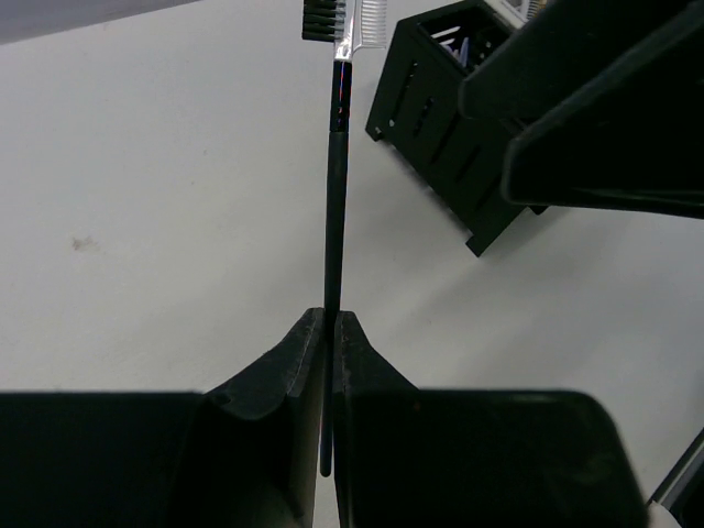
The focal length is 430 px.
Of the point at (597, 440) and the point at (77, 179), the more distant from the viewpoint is the point at (77, 179).
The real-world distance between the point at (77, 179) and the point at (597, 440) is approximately 44 cm.
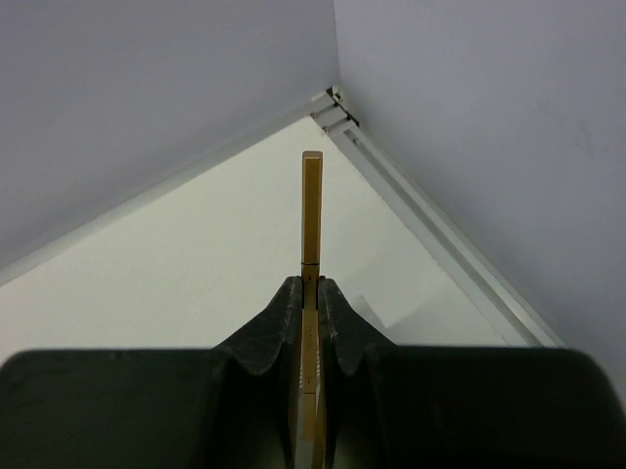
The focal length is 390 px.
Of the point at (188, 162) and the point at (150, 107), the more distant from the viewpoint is the point at (188, 162).
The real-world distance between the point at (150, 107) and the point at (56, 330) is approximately 24 cm.
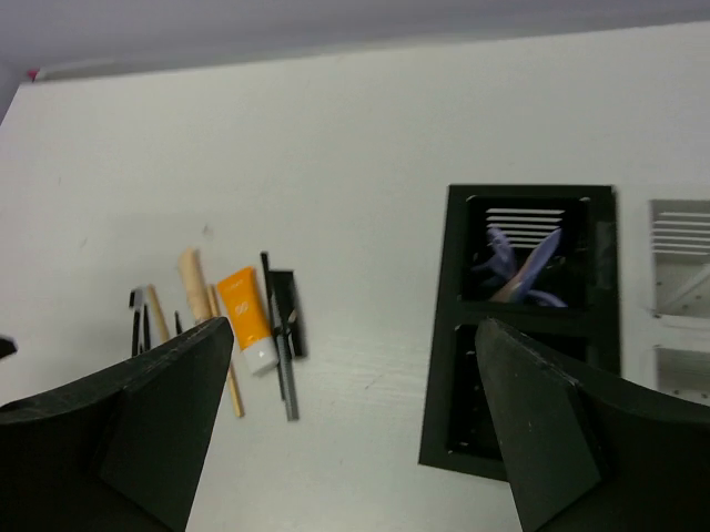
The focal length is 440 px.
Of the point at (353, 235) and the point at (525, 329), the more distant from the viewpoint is the point at (353, 235).
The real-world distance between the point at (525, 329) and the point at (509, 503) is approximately 17 cm.
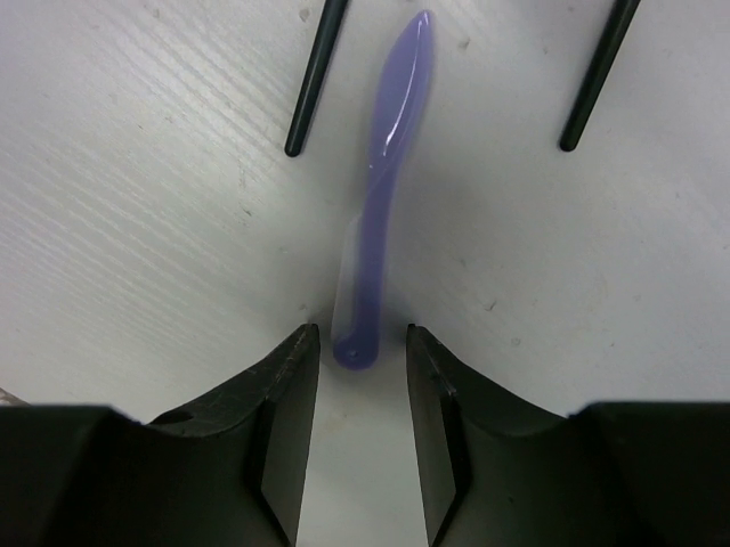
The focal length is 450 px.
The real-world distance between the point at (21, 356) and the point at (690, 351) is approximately 23 cm.
